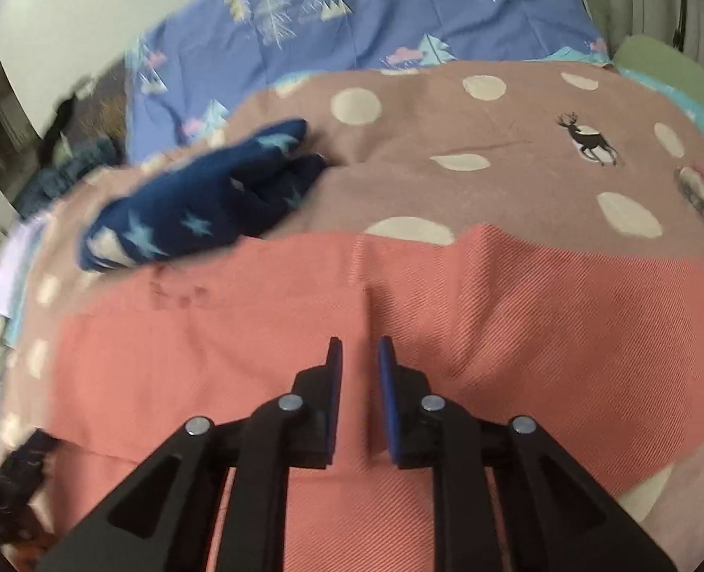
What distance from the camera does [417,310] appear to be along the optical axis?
150 millimetres

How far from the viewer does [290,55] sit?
23.32 inches

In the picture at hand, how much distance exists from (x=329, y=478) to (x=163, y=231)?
252mm

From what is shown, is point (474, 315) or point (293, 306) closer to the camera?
point (474, 315)

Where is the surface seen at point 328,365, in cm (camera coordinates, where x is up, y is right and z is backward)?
(-2.9, -0.9, -10.7)

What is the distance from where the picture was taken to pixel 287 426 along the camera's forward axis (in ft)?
0.248

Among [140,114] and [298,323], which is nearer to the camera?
[298,323]

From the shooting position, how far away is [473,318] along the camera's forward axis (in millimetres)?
131

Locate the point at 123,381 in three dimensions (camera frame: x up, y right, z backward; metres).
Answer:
(-0.080, -0.184, -0.181)

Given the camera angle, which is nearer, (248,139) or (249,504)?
(249,504)

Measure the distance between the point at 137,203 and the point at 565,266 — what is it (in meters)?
0.365

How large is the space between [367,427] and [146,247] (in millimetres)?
284

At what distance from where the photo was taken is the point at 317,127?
37.1 cm

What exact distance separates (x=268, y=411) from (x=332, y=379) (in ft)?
0.090

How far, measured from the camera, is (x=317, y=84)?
1.322 ft

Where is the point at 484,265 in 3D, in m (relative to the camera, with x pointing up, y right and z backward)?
(0.009, 0.063, -0.134)

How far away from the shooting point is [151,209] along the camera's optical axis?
9.27 inches

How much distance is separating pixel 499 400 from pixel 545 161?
28.7 centimetres

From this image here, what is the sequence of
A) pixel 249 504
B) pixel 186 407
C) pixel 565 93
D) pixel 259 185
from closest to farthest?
pixel 249 504
pixel 186 407
pixel 259 185
pixel 565 93

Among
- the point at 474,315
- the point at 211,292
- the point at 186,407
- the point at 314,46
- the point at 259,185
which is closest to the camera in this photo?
the point at 474,315

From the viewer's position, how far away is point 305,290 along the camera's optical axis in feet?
0.583

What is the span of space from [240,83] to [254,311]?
75.5 centimetres

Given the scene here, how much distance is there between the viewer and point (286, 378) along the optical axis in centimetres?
15.2
